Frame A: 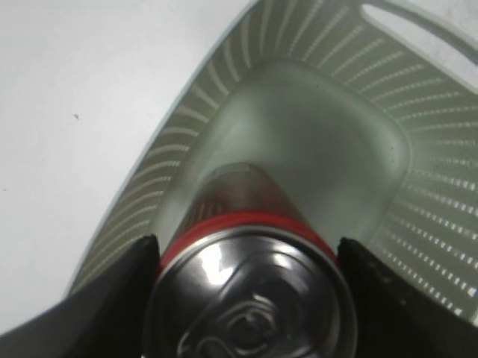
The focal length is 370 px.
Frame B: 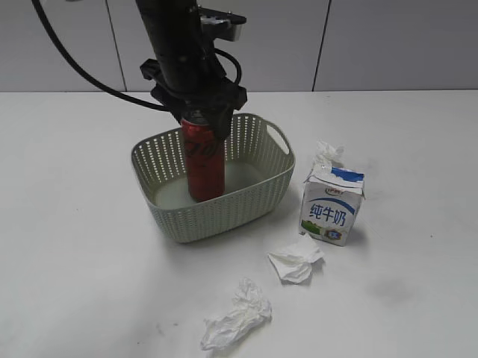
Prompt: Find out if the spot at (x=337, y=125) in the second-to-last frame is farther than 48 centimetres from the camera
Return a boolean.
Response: false

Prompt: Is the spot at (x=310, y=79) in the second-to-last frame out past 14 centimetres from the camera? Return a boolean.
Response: true

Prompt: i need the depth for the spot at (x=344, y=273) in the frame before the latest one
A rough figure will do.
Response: 11 centimetres

